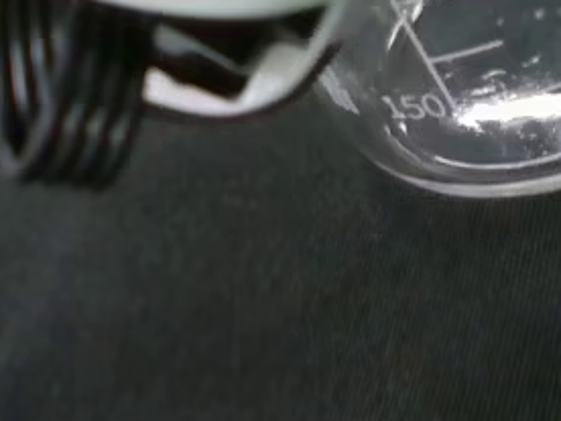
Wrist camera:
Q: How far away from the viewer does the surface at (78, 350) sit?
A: 18.0 cm
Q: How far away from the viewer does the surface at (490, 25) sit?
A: 16.3 cm
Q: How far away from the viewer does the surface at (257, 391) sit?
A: 15.8 cm
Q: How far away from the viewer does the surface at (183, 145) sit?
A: 19.9 cm
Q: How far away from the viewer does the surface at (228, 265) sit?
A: 17.5 cm
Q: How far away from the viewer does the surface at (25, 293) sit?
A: 19.4 cm
